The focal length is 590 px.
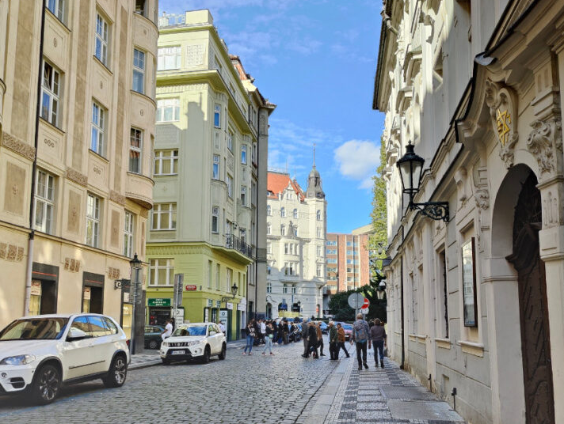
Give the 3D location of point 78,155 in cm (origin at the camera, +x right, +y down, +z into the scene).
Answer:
(-770, -214, 2233)

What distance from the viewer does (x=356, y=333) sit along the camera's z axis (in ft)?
65.3

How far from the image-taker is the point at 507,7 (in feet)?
21.1

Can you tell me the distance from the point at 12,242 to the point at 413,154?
12575 mm

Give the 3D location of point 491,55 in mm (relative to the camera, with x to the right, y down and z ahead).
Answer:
(2128, -1586, 6163)

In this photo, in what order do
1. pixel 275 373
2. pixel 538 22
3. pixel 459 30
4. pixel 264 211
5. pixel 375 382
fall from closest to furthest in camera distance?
pixel 538 22 → pixel 459 30 → pixel 375 382 → pixel 275 373 → pixel 264 211

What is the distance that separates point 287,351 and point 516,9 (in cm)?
2996

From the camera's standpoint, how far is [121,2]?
87.0 feet

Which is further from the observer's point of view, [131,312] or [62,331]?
[131,312]

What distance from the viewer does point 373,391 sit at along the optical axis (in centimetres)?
1354

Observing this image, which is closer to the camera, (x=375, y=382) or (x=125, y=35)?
(x=375, y=382)

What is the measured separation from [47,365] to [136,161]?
698 inches

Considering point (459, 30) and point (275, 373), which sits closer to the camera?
point (459, 30)

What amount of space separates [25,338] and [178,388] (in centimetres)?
392

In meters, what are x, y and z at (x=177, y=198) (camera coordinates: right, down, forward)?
(-7.72, -0.94, 43.40)

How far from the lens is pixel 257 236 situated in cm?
6118

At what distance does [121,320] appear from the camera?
1021 inches

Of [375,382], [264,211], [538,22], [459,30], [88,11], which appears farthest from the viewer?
[264,211]

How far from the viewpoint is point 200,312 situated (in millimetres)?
41445

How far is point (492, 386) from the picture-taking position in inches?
297

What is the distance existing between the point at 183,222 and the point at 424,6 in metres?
30.6

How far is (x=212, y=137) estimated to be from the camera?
45103 millimetres

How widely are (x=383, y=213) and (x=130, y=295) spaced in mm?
20789
